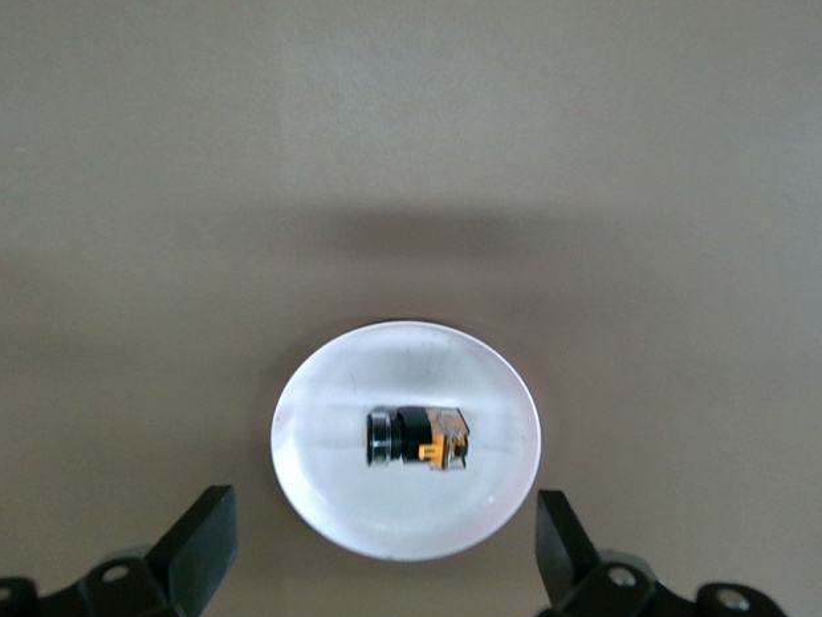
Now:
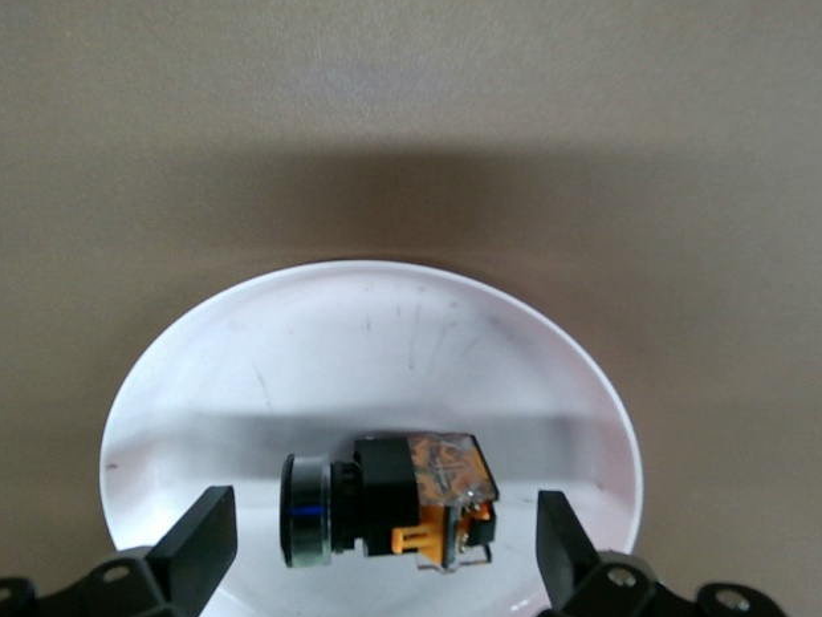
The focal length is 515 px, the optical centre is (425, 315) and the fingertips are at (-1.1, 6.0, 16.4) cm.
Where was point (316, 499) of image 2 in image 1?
[384, 433]
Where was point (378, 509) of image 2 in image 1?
[412, 437]
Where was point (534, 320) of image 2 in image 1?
[488, 351]
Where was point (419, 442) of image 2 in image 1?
[431, 410]
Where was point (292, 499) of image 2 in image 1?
[373, 432]
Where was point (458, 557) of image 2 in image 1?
[449, 464]
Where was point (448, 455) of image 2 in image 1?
[445, 416]
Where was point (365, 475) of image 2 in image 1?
[406, 422]
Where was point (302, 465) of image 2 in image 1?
[376, 417]
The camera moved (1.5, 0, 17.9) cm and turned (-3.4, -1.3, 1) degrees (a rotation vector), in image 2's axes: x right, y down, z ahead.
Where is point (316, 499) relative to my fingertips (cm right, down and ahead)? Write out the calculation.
Same point in image 1: (384, 433)
Lens distortion: small
With the camera's turn undone = (384, 433) rotated by (3.4, 1.3, -1) degrees = (398, 402)
Shift in y = 402 - 499 = -97 px
Pixels from centre = 402 - 315 = 87 px
Depth = (focal length * move down - pixels from centre * move ahead) / shift = (515 * 0 - 87 * 17.9) / (-97) = (0 - 1557.3) / (-97) = -1557.3 / (-97) = 16.1 cm
Right of the camera = (x - centre x) * depth / focal length = (316 - 425) * 16.1 / 515 = -3.4 cm
Down from the camera = (y - centre y) * depth / focal length = (499 - 315) * 16.1 / 515 = 5.8 cm
Offset = (right, down, depth) - fingertips = (-3.4, 5.8, 16.1) - (-1.1, 6.0, 16.4) = (-2.3, -0.2, -0.3) cm
If I closed now, would that point be between the fingertips? maybe
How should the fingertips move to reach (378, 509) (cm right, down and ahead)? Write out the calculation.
Same point in image 1: (412, 437)
Lens distortion: small
With the camera's turn undone = (412, 437) rotated by (3.4, 1.3, -1) degrees = (426, 405)
Shift in y = 405 - 509 = -104 px
Pixels from centre = 405 - 315 = 90 px
Depth = (focal length * move down - pixels from centre * move ahead) / shift = (515 * 0 - 90 * 17.9) / (-104) = (0 - 1611) / (-104) = -1611 / (-104) = 15.5 cm
Right of the camera = (x - centre x) * depth / focal length = (378 - 425) * 15.5 / 515 = -1.4 cm
Down from the camera = (y - centre y) * depth / focal length = (509 - 315) * 15.5 / 515 = 5.8 cm
Offset = (right, down, depth) - fingertips = (-1.4, 5.8, 15.5) - (-1.1, 6.0, 16.4) = (-0.3, -0.2, -0.9) cm
If I closed now, would that point be between the fingertips? yes
